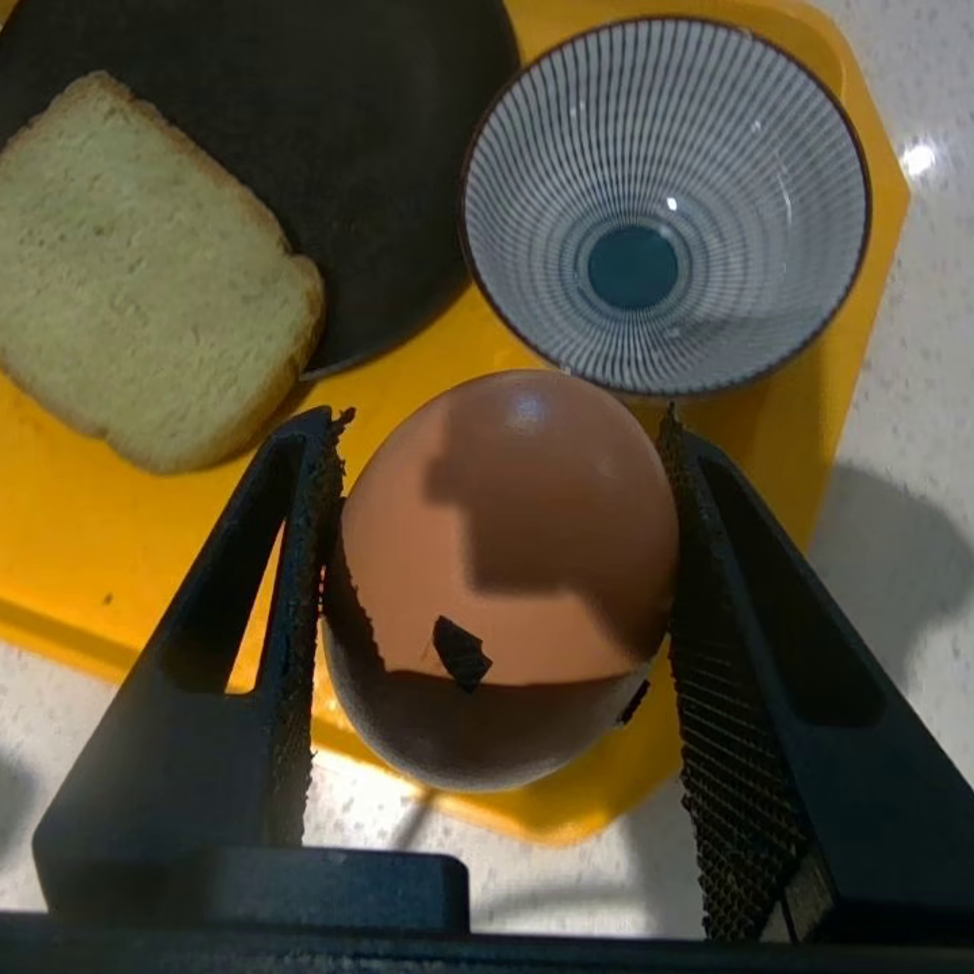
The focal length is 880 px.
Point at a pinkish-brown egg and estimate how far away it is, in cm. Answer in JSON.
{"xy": [506, 576], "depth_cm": 9.5}
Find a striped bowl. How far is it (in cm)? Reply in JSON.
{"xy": [663, 203], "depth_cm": 28.0}
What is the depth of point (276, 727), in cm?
7.7
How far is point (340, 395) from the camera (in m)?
0.305
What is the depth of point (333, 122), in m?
0.307
